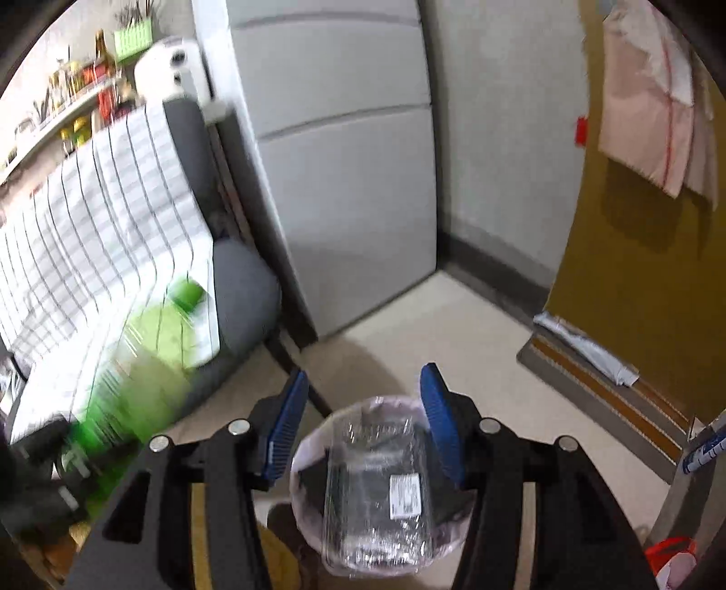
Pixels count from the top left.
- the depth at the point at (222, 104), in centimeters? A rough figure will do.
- About 46 centimeters
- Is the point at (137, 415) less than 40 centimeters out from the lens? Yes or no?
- Yes
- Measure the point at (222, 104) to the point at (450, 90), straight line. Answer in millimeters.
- About 627 millimeters
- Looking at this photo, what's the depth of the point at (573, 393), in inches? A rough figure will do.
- About 23 inches
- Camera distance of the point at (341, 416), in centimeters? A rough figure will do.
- About 40 centimeters
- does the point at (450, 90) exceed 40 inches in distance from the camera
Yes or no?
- No
